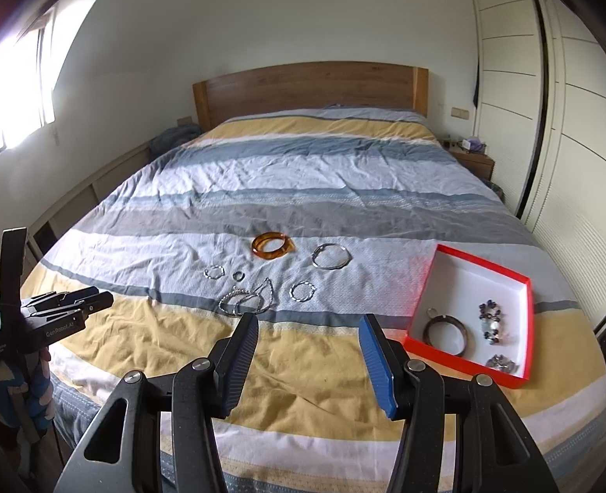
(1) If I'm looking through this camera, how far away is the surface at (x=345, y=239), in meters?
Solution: 0.481 m
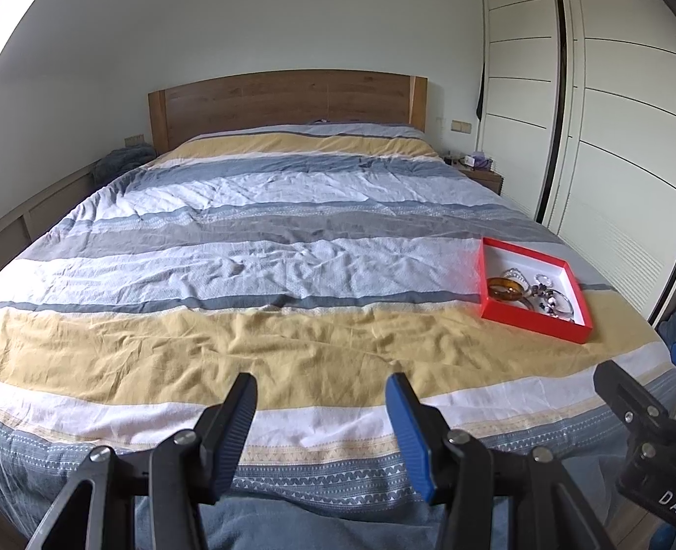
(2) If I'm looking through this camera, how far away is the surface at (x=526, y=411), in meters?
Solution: 0.274 m
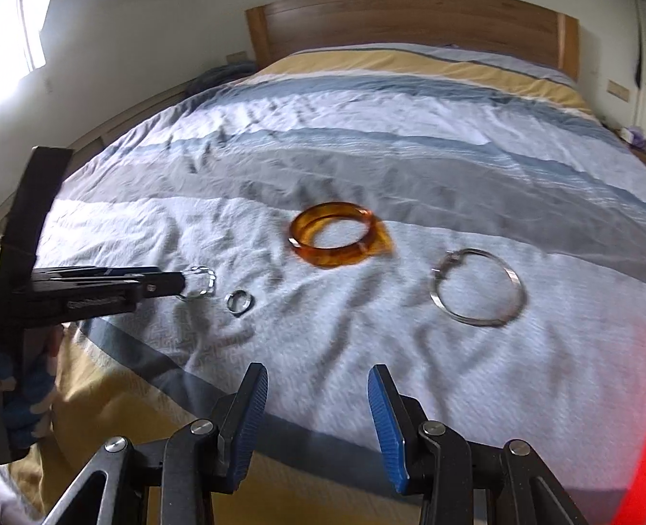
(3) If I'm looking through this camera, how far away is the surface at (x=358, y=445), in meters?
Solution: 0.128 m
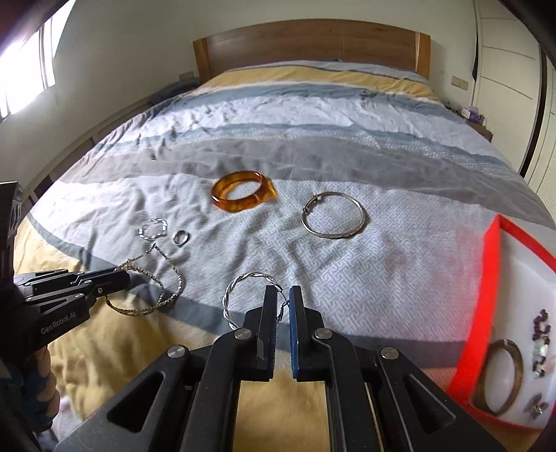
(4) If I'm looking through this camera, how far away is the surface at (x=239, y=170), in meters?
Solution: 0.304 m
